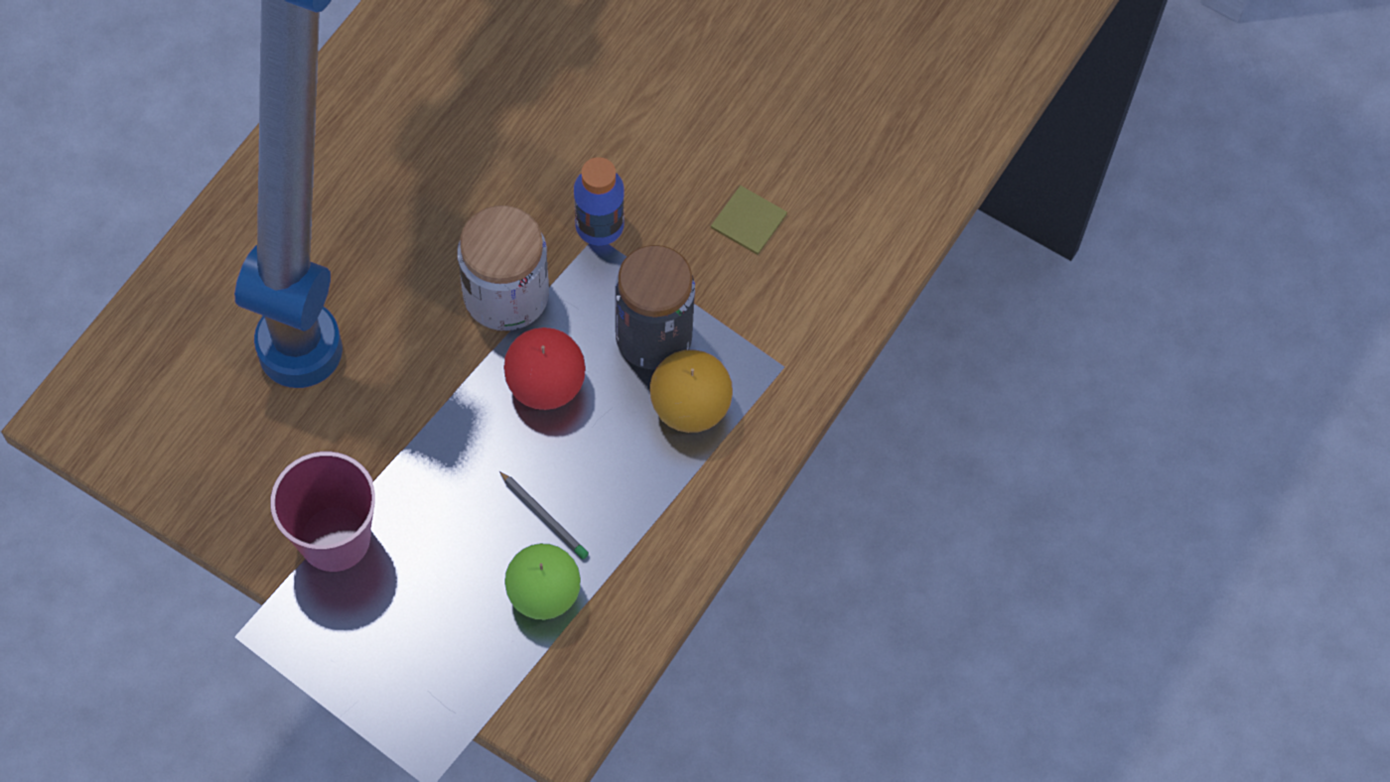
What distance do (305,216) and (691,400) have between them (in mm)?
365

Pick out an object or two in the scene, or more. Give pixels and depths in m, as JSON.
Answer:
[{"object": "pencil", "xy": [544, 516], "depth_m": 2.121}, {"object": "cup", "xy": [326, 509], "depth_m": 2.123}]

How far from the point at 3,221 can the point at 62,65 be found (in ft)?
0.781

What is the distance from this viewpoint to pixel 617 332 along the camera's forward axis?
7.122 ft

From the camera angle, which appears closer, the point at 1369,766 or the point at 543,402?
the point at 543,402

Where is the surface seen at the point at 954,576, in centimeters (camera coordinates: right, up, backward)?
(31.3, -22.3, -297.4)

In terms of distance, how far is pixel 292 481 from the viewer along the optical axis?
2062 mm

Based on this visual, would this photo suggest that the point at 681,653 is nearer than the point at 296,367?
No

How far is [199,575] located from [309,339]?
89.7 centimetres

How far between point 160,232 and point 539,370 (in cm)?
117.4

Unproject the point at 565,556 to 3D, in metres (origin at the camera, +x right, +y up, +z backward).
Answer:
(-0.108, -0.138, -2.062)

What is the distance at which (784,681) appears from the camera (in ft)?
9.560

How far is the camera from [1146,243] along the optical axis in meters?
3.171

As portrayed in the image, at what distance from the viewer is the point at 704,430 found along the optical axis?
214.6 centimetres

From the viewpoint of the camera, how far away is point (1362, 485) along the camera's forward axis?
303.8cm

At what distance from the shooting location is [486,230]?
212.8cm

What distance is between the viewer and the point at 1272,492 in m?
3.031

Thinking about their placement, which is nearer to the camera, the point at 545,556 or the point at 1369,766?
the point at 545,556
